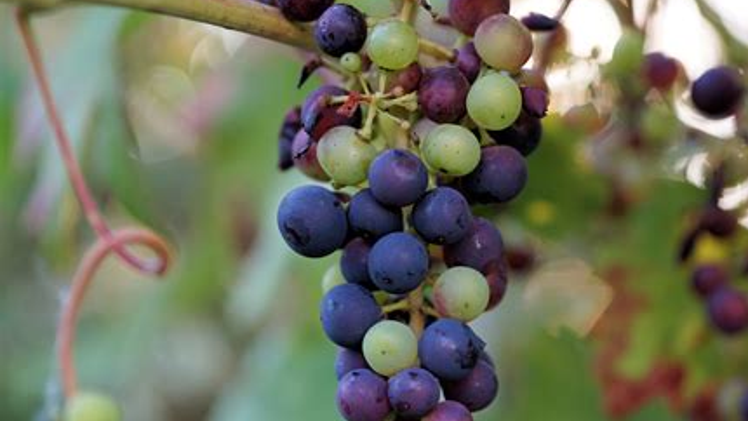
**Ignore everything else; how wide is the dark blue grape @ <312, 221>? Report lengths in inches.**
0.6 inches

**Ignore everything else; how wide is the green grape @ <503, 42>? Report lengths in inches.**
0.5 inches

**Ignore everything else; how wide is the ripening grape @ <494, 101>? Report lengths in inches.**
0.4 inches

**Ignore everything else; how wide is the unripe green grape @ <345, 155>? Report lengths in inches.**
0.5 inches

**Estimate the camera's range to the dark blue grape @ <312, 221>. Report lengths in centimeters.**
37.0 centimeters

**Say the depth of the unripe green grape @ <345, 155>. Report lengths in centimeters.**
37.7 centimeters

